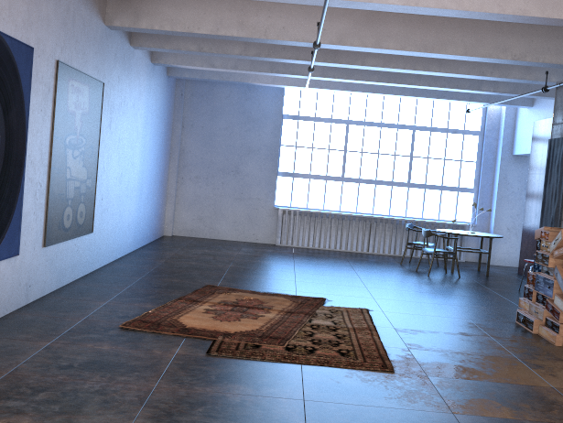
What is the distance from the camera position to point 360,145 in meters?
18.7

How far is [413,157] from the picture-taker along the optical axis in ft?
61.3

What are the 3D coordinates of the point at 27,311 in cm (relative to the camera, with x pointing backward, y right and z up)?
(-835, -262, -104)

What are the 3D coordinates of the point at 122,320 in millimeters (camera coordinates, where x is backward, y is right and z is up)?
(-8305, -1635, -1124)

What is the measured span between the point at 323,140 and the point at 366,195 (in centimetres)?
161

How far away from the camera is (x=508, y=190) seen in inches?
717

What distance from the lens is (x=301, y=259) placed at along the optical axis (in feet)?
52.0

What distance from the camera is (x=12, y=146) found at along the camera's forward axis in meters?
7.83

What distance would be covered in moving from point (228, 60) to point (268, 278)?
15.0 ft

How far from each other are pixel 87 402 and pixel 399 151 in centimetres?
1409

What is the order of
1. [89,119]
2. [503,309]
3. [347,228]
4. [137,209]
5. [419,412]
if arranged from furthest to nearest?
[347,228], [137,209], [503,309], [89,119], [419,412]

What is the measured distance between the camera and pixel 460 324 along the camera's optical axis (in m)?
9.91

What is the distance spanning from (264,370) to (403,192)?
490 inches

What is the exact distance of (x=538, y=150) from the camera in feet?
53.0

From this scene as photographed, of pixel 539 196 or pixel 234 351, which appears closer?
pixel 234 351

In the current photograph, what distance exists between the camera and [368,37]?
1115 centimetres

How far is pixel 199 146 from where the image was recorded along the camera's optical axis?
733 inches

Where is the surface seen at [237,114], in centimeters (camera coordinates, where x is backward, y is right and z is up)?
(-1856, -101, 221)

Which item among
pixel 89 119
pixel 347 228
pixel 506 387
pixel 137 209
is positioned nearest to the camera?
pixel 506 387

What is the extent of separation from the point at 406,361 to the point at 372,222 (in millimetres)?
10918

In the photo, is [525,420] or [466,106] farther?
[466,106]

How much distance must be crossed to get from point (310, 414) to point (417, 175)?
44.6 feet

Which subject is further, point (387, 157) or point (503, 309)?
point (387, 157)
